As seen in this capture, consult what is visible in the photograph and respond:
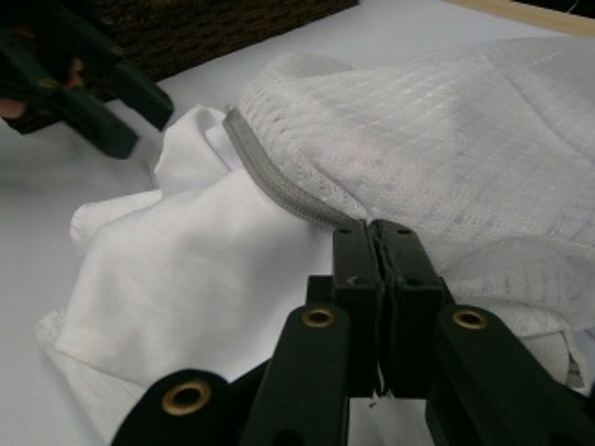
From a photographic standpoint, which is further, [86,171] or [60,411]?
[86,171]

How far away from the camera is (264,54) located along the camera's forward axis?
1.332 feet

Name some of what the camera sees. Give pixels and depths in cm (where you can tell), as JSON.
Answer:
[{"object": "grey zipper", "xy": [276, 186]}, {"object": "mesh", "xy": [495, 140]}, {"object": "cloth", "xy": [188, 270], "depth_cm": 16.9}]

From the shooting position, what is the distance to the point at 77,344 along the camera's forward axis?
175 mm

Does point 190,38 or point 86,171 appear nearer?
point 86,171

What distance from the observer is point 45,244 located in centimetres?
26.4

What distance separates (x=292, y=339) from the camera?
6.5 centimetres

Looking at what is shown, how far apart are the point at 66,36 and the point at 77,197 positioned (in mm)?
106

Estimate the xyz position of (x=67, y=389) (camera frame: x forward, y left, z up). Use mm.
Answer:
(192, 104, -76)

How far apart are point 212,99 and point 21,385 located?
25.0 cm

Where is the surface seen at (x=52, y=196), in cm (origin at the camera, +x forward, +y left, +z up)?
(30.0, 17.2, 1.9)

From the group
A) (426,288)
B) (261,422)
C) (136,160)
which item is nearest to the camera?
(261,422)

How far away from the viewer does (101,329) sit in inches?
6.90

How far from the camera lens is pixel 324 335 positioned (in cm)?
6.6

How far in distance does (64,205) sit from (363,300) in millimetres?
275

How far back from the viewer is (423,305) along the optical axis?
2.89 inches

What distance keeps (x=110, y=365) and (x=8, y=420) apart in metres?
0.056

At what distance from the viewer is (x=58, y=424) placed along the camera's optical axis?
0.591 ft
